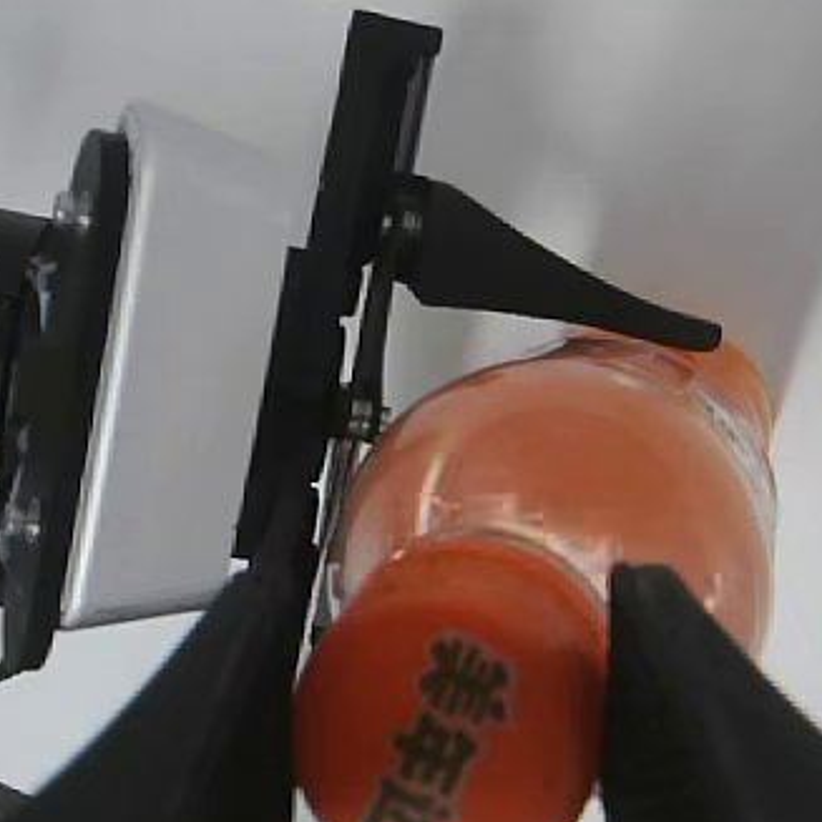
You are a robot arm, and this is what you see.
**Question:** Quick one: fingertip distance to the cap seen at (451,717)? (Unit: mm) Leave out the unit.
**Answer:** 11

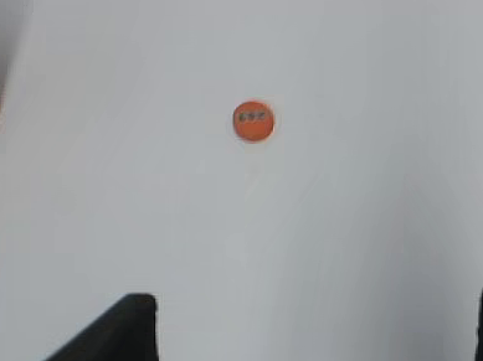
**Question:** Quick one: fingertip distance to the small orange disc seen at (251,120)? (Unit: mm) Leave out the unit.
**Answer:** 341

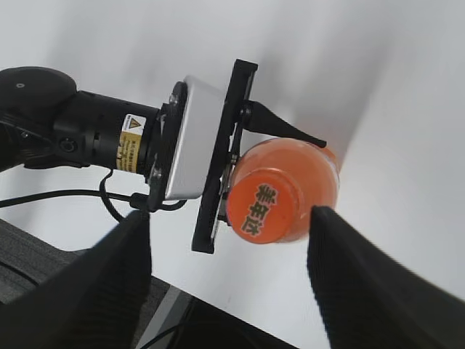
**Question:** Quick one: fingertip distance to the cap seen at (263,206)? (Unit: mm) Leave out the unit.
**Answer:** 28

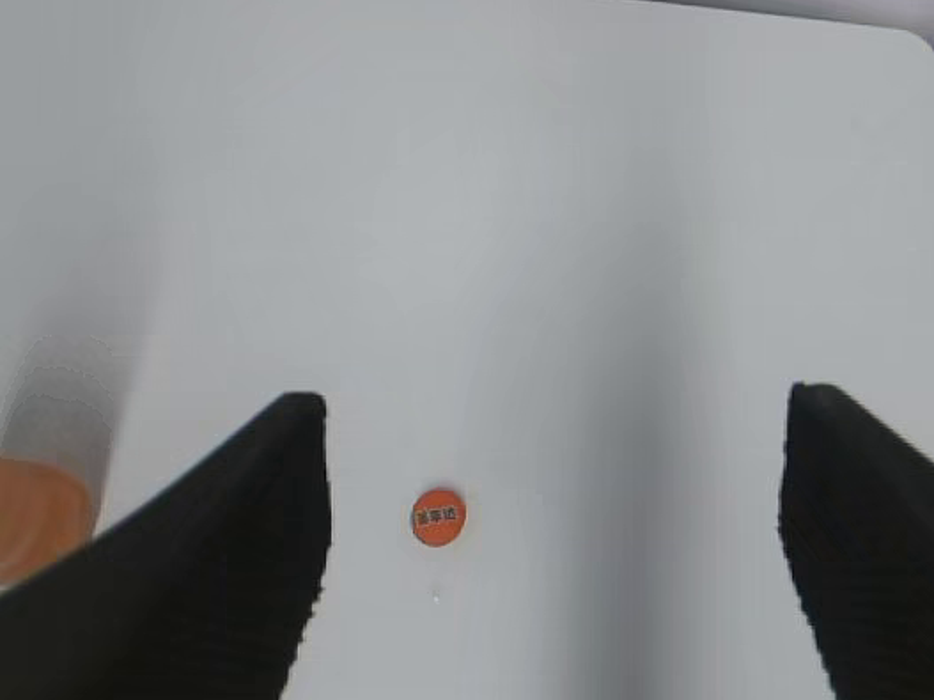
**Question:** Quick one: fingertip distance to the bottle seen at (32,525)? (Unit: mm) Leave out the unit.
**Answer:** 417

